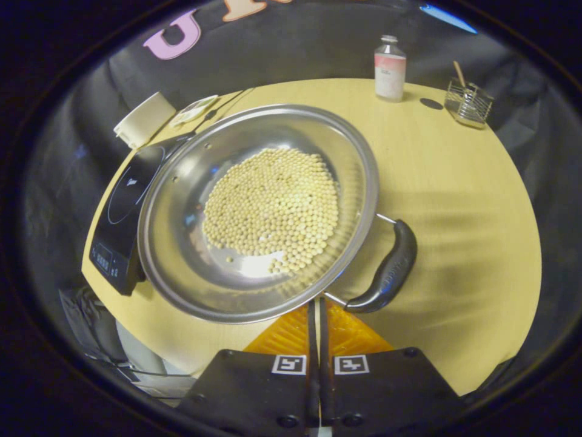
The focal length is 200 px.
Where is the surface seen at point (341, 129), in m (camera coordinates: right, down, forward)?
(0.048, -0.102, 0.173)

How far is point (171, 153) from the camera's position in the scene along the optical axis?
28.6 cm

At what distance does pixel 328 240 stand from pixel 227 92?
2.084 ft

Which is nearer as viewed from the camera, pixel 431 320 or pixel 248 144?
pixel 431 320

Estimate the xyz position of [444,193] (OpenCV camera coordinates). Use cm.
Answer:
(19.1, -3.8, 18.9)

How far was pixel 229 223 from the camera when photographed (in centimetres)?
22.6

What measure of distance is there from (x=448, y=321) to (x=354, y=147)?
0.225 metres

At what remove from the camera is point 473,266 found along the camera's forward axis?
0.140m

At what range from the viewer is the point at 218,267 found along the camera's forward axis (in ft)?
0.668

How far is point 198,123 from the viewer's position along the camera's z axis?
0.428m

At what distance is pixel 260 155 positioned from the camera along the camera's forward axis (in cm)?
25.5

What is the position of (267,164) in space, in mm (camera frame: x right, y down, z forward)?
(-33, -81, 246)

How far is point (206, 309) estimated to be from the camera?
140mm

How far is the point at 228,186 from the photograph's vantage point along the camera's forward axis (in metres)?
0.249

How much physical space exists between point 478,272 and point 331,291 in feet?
0.573

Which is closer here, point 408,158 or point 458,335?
point 458,335

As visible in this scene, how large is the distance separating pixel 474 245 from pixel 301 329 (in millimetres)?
217

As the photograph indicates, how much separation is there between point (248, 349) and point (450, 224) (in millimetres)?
238

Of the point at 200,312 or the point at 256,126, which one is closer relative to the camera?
the point at 200,312

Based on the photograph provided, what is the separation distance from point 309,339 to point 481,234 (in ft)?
0.773

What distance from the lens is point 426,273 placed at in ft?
0.517
